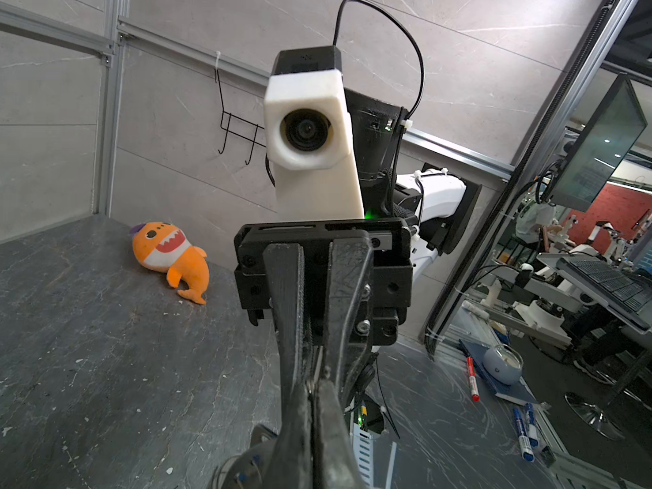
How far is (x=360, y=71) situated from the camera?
66.9 cm

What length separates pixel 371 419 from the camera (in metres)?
0.574

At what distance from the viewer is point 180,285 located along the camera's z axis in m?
0.690

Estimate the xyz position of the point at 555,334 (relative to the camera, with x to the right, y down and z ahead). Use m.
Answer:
(0.846, 0.310, 1.148)

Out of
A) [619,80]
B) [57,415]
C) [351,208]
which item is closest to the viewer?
[351,208]

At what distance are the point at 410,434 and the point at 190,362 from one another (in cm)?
42.7

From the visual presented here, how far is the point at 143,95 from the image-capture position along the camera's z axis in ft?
2.468

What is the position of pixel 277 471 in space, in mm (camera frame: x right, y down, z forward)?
(-10, 44, 64)

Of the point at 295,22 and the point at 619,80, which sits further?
the point at 295,22

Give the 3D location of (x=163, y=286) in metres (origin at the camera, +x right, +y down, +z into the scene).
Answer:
(-0.374, 0.088, 0.671)

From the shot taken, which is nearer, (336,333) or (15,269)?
(336,333)

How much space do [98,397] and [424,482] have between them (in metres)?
0.525

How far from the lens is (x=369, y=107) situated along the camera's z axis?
7.81 inches

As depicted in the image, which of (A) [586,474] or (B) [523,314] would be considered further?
(B) [523,314]

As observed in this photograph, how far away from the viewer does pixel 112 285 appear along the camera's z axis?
0.614 m

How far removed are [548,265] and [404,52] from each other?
50.3 cm

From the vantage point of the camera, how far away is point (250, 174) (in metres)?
0.787

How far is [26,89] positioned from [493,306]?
5.047ft

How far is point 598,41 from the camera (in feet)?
1.858

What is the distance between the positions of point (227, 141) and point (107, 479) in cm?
66.1

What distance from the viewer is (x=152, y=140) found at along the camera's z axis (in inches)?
31.13

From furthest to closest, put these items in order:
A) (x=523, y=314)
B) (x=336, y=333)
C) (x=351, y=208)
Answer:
1. (x=523, y=314)
2. (x=351, y=208)
3. (x=336, y=333)

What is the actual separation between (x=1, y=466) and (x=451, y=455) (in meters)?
0.661
